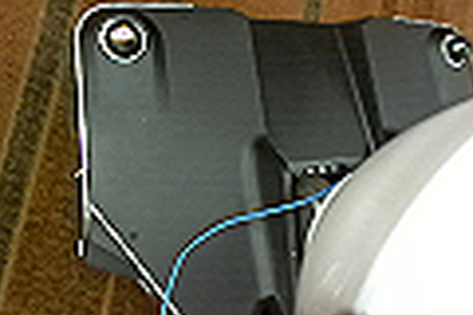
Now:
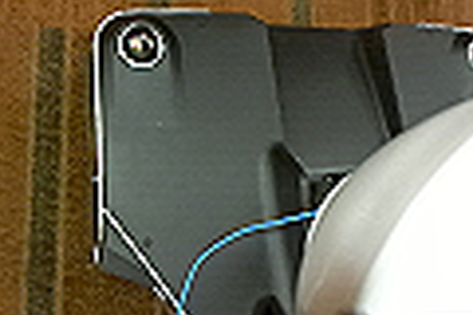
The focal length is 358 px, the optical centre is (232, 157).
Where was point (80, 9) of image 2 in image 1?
out of view
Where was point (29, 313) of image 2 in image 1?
out of view
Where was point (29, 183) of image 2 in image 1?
[12, 122]
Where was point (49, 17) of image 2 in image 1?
out of view
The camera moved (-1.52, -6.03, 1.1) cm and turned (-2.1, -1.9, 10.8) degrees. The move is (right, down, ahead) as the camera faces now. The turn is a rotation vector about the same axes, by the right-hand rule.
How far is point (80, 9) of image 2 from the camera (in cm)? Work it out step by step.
Same point in image 1: out of view, so can't triangulate
Depth by eye ≈ 68.6 cm
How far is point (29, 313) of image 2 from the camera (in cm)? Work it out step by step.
Same point in image 1: out of view, so can't triangulate
Depth by eye ≈ 63.5 cm
